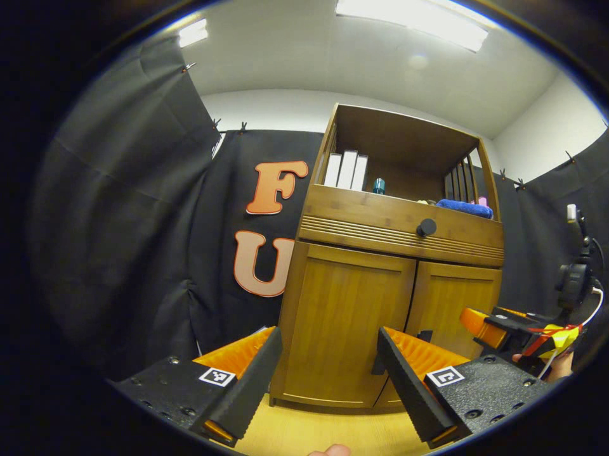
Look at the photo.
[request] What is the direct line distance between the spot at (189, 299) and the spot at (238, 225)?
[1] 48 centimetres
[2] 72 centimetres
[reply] [1] 48 centimetres
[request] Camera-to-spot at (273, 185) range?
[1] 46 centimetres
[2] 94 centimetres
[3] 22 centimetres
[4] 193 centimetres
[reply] [2] 94 centimetres
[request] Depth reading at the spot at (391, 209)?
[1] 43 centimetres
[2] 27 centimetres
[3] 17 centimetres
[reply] [1] 43 centimetres
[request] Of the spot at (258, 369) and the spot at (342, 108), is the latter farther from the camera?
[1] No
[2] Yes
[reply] [2] Yes
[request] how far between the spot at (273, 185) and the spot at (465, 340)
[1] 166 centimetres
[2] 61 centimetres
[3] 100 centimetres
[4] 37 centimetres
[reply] [3] 100 centimetres
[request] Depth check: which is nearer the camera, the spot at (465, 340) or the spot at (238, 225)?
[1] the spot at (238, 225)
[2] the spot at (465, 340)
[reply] [2] the spot at (465, 340)
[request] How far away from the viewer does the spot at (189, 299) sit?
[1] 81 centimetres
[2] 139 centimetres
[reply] [1] 81 centimetres
